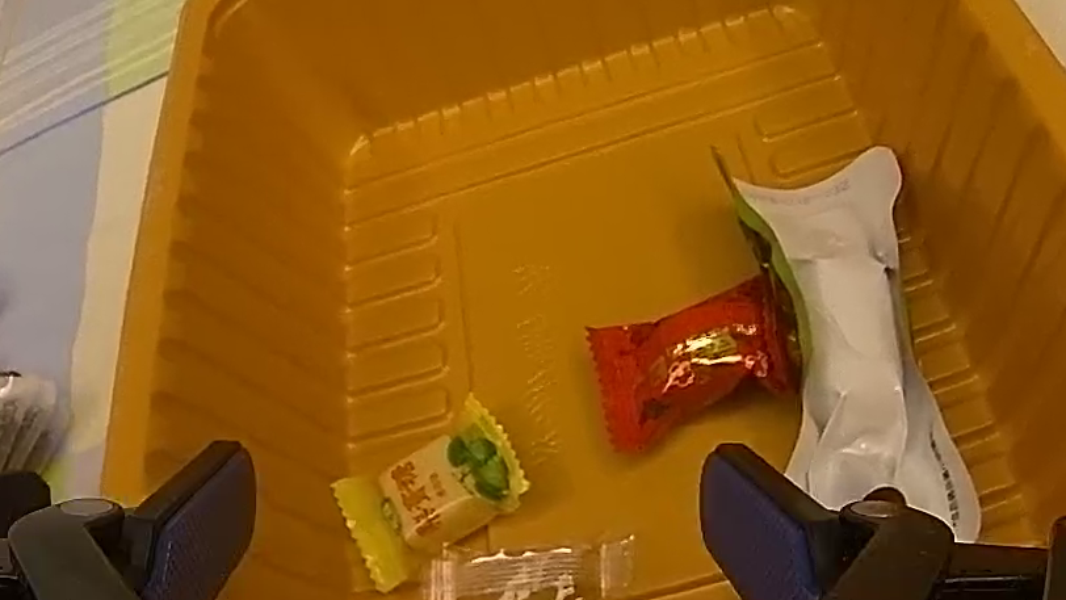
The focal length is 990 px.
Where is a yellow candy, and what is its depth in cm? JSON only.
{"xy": [448, 486], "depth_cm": 22.5}
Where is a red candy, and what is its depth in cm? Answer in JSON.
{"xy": [684, 363], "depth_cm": 21.8}
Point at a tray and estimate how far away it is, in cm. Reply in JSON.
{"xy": [180, 236], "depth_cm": 23.8}
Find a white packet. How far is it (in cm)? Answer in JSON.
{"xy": [856, 327], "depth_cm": 19.9}
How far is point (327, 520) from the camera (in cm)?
23.7
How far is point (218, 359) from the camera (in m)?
0.23
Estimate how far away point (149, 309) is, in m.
0.22
